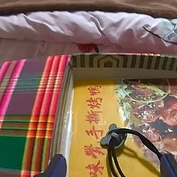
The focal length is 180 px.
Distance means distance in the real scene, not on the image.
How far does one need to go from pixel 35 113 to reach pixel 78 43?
0.356 m

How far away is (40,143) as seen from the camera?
0.547 feet

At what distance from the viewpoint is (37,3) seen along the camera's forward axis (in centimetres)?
52.6

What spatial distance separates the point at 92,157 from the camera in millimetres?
151

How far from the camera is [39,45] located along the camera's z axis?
1.705 feet

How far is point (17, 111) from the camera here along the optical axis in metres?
0.197

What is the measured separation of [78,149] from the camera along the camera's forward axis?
15.8 centimetres

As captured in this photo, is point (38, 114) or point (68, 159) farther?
point (38, 114)

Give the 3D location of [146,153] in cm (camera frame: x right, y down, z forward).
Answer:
(5.3, 6.0, 14.8)

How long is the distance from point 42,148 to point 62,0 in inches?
21.03

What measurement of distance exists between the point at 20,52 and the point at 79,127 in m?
0.439

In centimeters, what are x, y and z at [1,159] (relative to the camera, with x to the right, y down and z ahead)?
(-9.3, 6.9, 15.5)

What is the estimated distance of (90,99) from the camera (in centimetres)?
20.0

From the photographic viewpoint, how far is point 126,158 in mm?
147

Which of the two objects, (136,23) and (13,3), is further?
(13,3)

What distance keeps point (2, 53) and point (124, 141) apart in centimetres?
51.4

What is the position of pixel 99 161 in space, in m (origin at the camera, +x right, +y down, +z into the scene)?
(0.009, 0.065, 0.148)

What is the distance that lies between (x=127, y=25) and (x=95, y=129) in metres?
0.376

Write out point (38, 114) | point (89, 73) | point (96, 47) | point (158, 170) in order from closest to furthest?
1. point (158, 170)
2. point (38, 114)
3. point (89, 73)
4. point (96, 47)

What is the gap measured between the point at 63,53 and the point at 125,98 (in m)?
0.376

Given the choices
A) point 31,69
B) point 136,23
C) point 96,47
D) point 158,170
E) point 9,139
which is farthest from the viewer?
point 96,47

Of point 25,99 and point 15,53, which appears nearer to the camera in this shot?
point 25,99

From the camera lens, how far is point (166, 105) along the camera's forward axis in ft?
0.610
